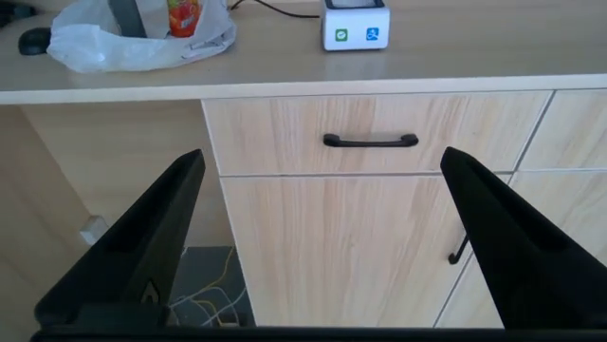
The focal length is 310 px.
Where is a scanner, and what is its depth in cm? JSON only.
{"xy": [354, 23], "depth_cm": 40.6}
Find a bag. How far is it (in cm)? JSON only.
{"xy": [133, 43], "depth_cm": 33.5}
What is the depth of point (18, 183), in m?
0.907
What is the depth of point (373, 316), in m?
0.667
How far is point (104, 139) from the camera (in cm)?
87.3
